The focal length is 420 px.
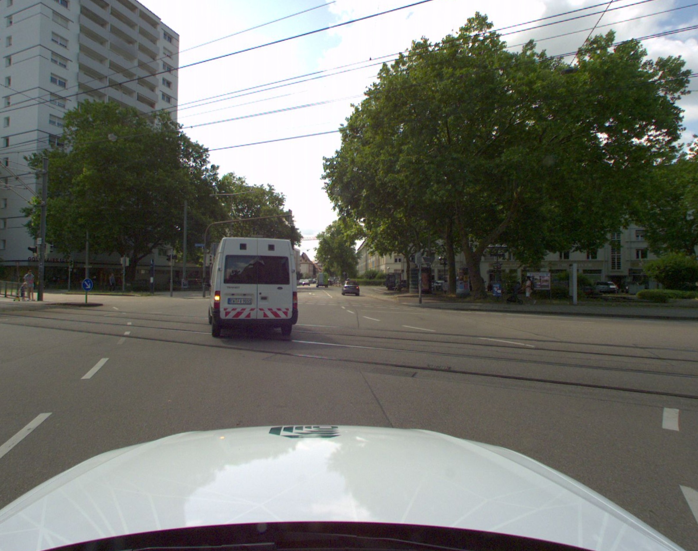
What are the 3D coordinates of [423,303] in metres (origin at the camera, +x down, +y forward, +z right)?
(1.74, 28.24, 4.61)

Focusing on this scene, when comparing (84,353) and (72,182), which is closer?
(84,353)

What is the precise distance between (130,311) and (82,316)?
7.64ft

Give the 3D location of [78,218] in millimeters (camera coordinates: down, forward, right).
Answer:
(-5736, 39765, -27584)

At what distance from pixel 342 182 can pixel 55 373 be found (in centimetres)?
2383

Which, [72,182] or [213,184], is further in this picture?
[213,184]

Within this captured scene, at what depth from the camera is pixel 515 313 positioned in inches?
819

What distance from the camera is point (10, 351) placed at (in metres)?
7.54

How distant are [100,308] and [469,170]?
68.3 ft

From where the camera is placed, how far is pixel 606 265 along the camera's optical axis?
2869 inches

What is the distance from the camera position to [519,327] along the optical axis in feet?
43.5

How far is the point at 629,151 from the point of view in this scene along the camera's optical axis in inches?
965

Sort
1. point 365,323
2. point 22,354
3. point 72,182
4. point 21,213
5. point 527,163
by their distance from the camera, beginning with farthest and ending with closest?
point 21,213
point 72,182
point 527,163
point 365,323
point 22,354

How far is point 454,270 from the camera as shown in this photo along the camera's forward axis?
39.9m

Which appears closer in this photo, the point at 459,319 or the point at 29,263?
the point at 459,319

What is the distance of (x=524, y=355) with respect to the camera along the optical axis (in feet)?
27.3

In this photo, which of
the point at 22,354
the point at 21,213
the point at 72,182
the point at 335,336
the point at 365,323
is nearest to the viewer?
the point at 22,354

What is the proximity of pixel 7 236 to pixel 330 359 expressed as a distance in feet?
205

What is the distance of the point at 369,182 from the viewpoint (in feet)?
93.7

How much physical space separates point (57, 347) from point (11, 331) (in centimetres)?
325

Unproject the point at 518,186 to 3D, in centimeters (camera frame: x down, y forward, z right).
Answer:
(-634, 3194, 1188)

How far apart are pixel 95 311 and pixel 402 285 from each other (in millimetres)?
52871

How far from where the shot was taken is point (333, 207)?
4396cm
